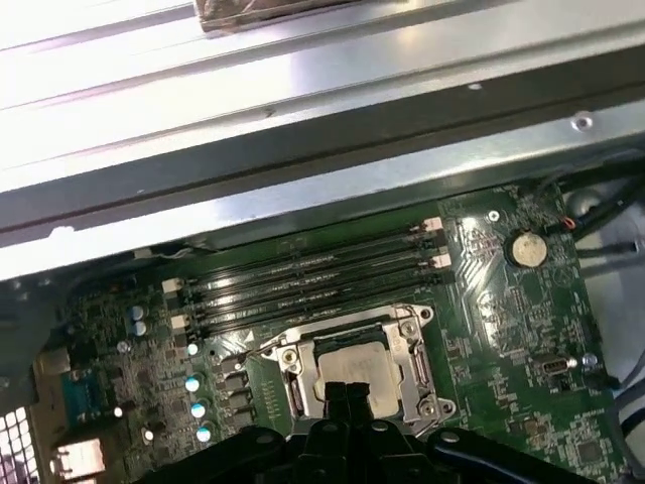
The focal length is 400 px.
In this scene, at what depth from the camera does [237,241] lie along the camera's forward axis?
0.230 meters

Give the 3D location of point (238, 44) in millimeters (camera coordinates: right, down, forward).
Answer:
(-54, -133, 263)

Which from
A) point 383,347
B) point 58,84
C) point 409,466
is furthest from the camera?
point 58,84

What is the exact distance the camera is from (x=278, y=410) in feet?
0.754

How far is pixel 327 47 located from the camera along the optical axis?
10.33 inches

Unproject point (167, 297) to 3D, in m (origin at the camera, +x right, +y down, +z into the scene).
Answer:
(-0.084, 0.028, 0.220)

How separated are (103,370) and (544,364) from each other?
0.251m

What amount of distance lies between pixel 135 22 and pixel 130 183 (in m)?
0.238

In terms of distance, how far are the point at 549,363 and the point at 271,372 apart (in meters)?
0.155

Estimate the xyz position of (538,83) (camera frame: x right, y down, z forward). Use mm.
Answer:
(47, -35, 85)

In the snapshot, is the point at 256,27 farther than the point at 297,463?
Yes

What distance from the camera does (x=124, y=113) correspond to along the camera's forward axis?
26.0cm

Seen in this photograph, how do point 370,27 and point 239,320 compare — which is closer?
point 239,320

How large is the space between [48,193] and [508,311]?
0.750 ft

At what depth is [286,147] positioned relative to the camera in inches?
3.34

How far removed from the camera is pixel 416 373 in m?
0.225

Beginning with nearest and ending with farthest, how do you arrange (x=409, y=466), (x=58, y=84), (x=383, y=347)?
(x=409, y=466) < (x=383, y=347) < (x=58, y=84)

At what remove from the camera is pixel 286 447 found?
4.29 inches

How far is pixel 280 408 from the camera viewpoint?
230mm

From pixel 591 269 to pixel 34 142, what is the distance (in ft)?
1.200

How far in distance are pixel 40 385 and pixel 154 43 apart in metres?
0.217

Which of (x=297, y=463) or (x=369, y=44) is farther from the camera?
(x=369, y=44)

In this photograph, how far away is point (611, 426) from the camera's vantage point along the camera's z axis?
221 mm
